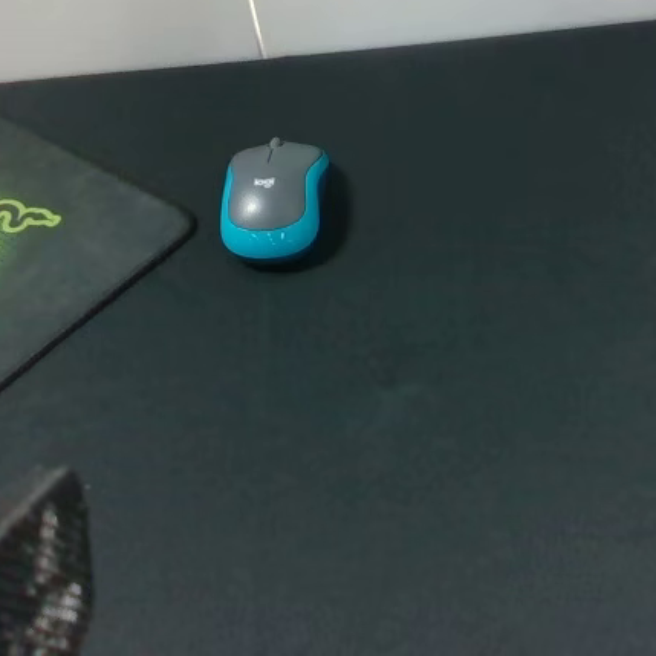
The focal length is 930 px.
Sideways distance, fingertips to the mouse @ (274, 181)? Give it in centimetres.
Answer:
To be in line with the mouse @ (274, 181), the fingertips should slide 6.5 centimetres left.
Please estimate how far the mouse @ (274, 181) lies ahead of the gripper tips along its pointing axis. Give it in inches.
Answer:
The fingertips would draw even with the mouse @ (274, 181) after a forward move of 15.3 inches.
